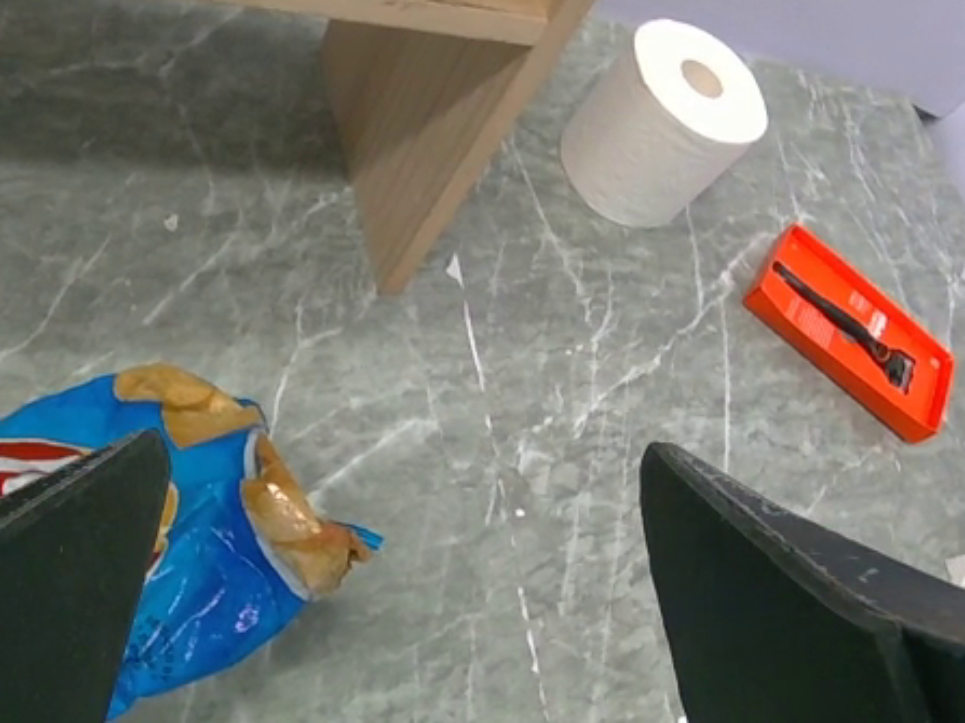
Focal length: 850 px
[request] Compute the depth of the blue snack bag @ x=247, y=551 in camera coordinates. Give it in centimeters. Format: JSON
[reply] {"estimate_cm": 31.4}
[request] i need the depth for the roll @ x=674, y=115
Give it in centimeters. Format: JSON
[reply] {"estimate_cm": 54.7}
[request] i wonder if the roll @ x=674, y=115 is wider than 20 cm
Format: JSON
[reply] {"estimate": false}
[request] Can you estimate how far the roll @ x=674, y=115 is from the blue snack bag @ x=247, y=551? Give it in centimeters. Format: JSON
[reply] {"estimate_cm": 39.8}
